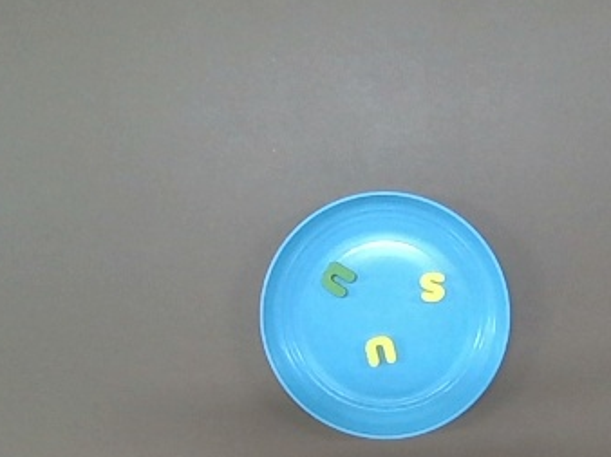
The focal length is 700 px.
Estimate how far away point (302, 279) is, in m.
0.562
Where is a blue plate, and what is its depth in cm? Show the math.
Pixel: (385, 289)
Opposite edges: (261, 315), (508, 315)
Span in the image = 508 - 261 = 247 px
Actual span: about 19.6 cm
Depth = focal length * actual span / span in the image = 700 * 19.6 / 247 = 55.5 cm
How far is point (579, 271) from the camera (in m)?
0.571
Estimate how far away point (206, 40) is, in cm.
54.7
